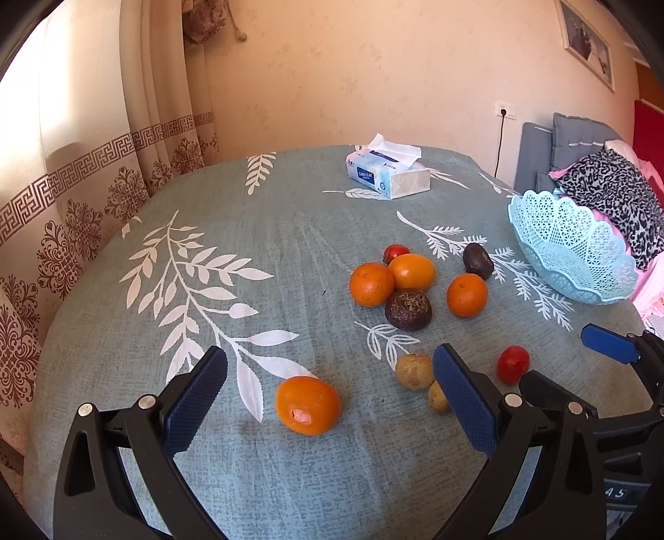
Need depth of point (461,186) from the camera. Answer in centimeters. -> 41.7 cm
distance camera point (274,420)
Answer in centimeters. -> 14.8 cm
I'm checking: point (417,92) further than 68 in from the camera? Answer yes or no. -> no
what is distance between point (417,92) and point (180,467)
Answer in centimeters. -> 138.9 cm
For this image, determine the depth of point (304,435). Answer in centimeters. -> 14.0 cm
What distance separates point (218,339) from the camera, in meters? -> 0.200 m
